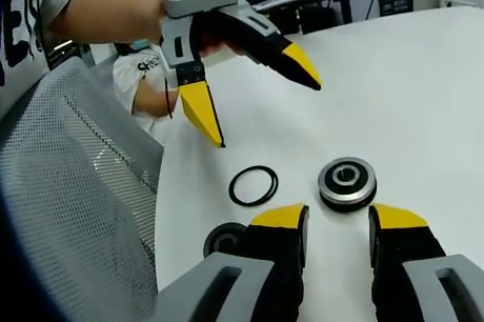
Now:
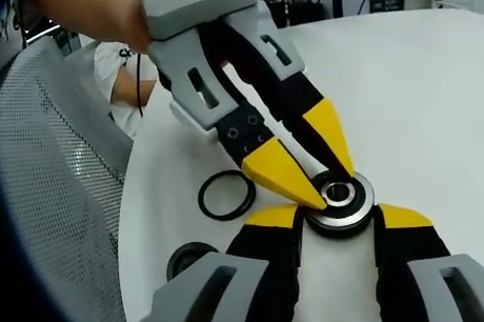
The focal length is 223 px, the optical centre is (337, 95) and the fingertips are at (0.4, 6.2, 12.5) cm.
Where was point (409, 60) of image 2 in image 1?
[413, 61]
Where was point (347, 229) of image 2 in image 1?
[353, 203]
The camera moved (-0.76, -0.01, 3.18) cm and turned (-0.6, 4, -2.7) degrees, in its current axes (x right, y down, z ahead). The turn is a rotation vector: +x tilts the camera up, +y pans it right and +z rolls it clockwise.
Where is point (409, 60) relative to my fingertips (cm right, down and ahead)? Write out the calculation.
Match in image 1: (413, 61)
Lens distortion: small
Corrected for the turn = (413, 61) rotated by (0.6, -4, 2.7) degrees = (398, 63)
Shift in x = 398 − 409 = -11 px
Pixels from centre = 398 − 337 = 61 px
Depth = (focal length × move right − pixels from centre × move ahead) ÷ shift = (223 × (-0.76) − 61 × 3.18) ÷ (-11) = (-169.48 − 193.98) ÷ (-11) = -363.46 ÷ (-11) = 33.0 cm
Right of the camera ≈ 11.2 cm
Down from the camera ≈ -5.5 cm
From the fingertips = (right, down, depth) − fingertips = (11.2, -5.5, 33.0) − (0.4, 6.2, 12.5) = (10.8, -11.7, 20.5) cm
Would closing now pinch that exact spot? no
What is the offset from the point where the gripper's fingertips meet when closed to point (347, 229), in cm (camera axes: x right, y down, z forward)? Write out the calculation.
Match in image 1: (353, 203)
Lens distortion: too large to triangulate
Depth by eye ≈ 10.6 cm
Right of the camera ≈ 0.5 cm
Down from the camera ≈ 7.3 cm
From the fingertips = (right, down, depth) − fingertips = (0.5, 7.3, 10.6) − (0.4, 6.2, 12.5) = (0.1, 1.1, -1.9) cm
Would closing now pinch that exact spot? maybe
